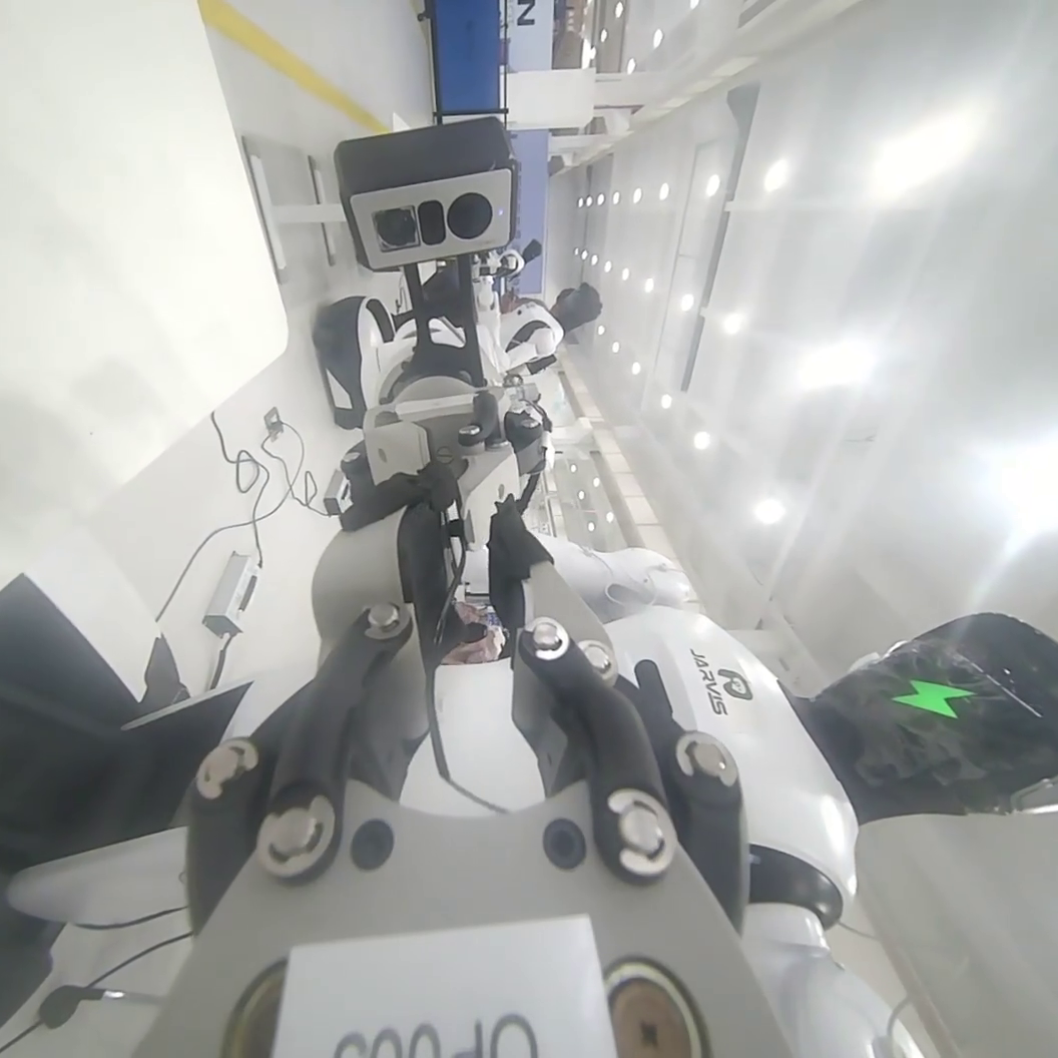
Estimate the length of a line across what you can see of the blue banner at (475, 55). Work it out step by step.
Actual size ≈ 72.8 cm
Endpoints: (433, 57), (501, 54)
Apparent size = sqrt((501 - 433)^2 + (57 - 54)^2) = 68 px
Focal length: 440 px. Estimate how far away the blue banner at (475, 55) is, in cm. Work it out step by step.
Depth = focal length * actual size / apparent size = 440 * 72.8 / 68 = 471.1 cm
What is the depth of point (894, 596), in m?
3.772
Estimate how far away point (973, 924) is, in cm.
332.5
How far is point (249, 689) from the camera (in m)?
0.585
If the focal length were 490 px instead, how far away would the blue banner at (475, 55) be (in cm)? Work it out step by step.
Depth = focal length * actual size / apparent size = 490 * 72.8 / 68 = 524.6 cm
